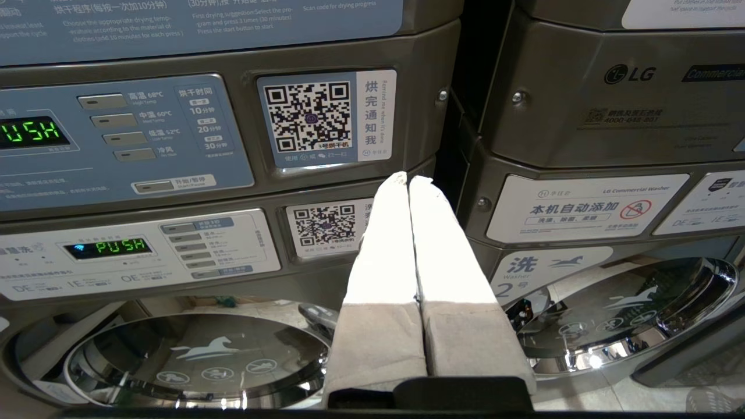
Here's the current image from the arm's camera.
<question>I'm wondering whether the QR sticker is less wide than 5 cm.</question>
<answer>No.</answer>
<question>camera to the green display distance pls
Round it.</question>
<answer>~37 cm.</answer>
